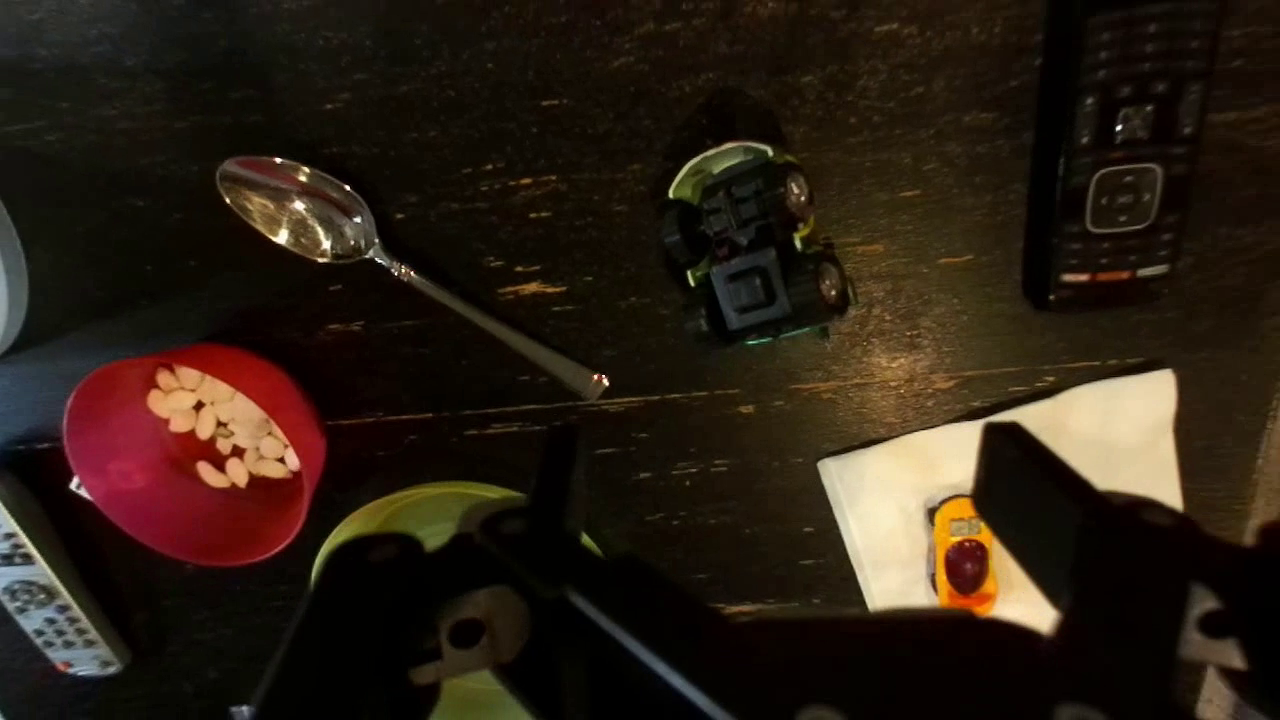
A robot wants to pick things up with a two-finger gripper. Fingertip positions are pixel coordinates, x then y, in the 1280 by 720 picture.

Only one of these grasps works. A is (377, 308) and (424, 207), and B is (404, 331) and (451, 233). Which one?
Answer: A

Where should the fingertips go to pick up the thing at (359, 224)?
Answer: [[314, 271], [369, 176]]

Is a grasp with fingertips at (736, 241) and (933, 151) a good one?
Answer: No

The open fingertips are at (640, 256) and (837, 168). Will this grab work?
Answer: Yes

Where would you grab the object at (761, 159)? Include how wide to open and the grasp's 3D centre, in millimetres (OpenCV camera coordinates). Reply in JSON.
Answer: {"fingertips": [[671, 302], [858, 231]], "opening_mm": 84, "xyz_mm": [50, -41, 312]}

